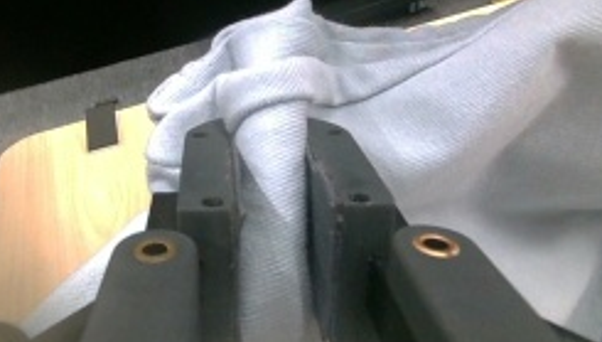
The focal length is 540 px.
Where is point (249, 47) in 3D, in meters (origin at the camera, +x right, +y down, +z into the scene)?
(-0.012, -0.027, 0.117)

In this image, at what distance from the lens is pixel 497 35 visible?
12.9cm

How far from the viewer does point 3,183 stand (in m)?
0.310

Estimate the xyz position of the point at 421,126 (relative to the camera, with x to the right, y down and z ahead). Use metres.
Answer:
(0.024, -0.009, 0.115)

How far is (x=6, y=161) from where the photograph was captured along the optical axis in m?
0.325

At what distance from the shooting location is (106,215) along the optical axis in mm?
287

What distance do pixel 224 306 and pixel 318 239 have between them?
0.018 metres

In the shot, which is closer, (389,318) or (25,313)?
(389,318)

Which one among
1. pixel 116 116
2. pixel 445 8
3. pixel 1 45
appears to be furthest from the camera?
pixel 445 8

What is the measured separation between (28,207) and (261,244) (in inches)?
10.09

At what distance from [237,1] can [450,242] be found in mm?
1324

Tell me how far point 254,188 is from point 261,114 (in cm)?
1.6

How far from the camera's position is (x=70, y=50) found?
1250 mm

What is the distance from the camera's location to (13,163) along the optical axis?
32.2 cm

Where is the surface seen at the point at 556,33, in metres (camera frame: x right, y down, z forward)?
(0.054, -0.030, 0.122)

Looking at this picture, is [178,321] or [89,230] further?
[89,230]

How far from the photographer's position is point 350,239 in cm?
8.0

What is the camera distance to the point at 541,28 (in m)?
0.125

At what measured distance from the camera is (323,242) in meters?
0.085

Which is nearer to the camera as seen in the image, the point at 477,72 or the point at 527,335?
the point at 527,335

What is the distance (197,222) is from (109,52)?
134.1 centimetres

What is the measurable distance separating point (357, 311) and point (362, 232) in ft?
0.042

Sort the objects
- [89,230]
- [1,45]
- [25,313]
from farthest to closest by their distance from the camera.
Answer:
1. [1,45]
2. [89,230]
3. [25,313]
